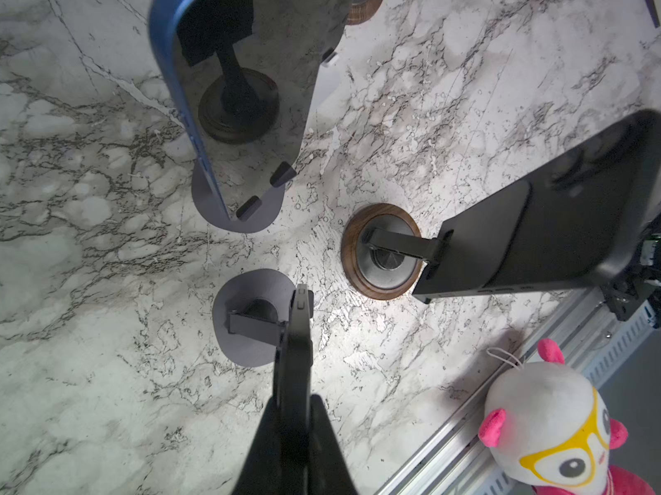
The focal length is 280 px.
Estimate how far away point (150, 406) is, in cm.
23.5
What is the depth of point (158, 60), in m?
0.070
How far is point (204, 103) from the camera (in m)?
0.088
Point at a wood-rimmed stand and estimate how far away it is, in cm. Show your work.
Position in the image: (348, 257)
Opposite edges: (380, 299), (382, 203)
Span in the image = sqrt((382 - 380)**2 + (299 - 203)**2) = 96 px
Real span ~ 9.2 cm
Distance from the camera = focal length * real span / span in the image = 280 * 9.2 / 96 = 26.8 cm
